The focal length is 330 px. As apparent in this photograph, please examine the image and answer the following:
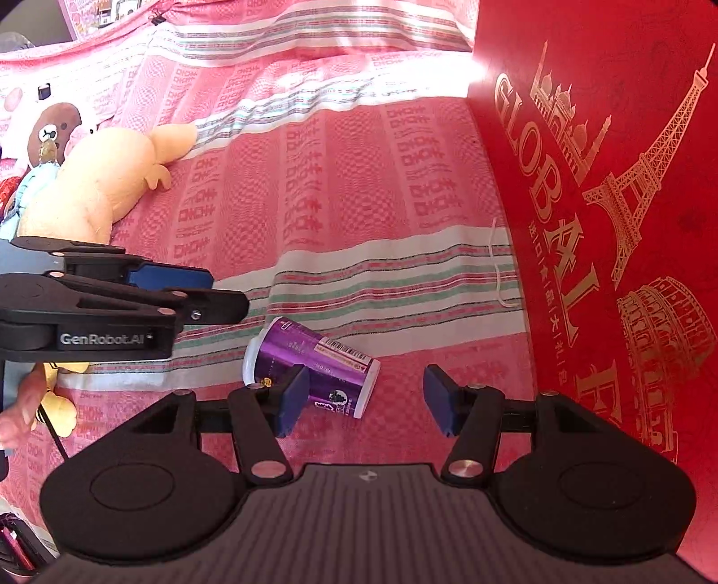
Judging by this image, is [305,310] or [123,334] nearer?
[123,334]

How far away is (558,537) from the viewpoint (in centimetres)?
3.4

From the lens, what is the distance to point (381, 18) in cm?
35.3

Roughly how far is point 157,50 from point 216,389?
0.551 m

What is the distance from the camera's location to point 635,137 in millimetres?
84

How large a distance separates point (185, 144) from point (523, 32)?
0.353 metres

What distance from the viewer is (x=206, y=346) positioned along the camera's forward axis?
224 millimetres

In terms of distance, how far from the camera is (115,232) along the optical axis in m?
0.278

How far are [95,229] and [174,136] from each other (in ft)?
0.478

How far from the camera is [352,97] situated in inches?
12.73

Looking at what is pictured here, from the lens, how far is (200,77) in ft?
1.349

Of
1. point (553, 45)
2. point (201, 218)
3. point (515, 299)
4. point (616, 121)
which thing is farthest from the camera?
point (201, 218)

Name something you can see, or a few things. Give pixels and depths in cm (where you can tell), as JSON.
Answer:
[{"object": "pink patterned bedspread", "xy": [340, 189], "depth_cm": 26.5}, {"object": "tall red box", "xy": [628, 225], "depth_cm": 9.8}, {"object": "cream plush", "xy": [102, 180], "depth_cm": 23.4}, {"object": "purple cup", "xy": [313, 364]}]

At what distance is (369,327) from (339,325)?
2.0cm

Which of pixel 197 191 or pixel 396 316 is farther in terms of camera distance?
pixel 197 191

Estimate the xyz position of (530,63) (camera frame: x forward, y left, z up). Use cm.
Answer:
(15.3, -9.9, 14.0)

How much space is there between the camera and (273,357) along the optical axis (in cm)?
15.5

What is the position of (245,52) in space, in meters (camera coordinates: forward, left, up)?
(0.411, 0.199, 0.385)
